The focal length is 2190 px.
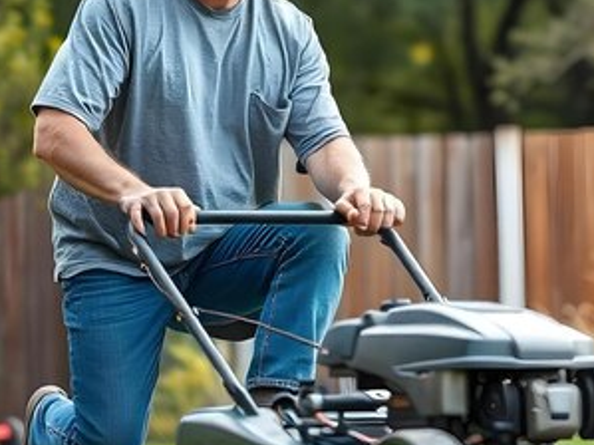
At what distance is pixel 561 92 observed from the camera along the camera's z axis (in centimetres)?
2768

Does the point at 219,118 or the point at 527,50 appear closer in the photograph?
the point at 219,118

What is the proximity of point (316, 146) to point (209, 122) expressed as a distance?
0.27 meters

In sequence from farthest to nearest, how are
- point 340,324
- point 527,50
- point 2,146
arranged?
point 527,50, point 2,146, point 340,324

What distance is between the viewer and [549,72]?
22262 mm

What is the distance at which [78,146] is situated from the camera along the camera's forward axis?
4.86 m

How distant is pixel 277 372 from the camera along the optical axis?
5058 millimetres

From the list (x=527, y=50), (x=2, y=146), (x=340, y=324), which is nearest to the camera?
(x=340, y=324)

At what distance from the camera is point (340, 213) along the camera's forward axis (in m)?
4.73

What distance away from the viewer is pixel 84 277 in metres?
5.19

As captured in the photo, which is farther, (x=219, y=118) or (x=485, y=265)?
(x=485, y=265)

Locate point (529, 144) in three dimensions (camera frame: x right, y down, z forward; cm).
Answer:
(133, -45, 1248)

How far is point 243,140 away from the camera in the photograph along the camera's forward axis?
17.3ft

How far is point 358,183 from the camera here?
16.5ft

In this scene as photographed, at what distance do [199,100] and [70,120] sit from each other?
0.39 metres

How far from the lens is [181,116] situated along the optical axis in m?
5.14

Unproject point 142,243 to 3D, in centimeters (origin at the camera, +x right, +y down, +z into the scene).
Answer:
(-33, 4, 475)

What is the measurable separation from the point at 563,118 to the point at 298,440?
23584mm

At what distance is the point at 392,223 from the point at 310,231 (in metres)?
0.34

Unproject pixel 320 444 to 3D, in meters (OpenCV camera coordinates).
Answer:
(0.05, 0.45, 4.45)

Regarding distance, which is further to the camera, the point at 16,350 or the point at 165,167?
the point at 16,350

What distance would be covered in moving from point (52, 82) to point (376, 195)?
0.79m

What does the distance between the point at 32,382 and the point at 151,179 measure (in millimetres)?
7902
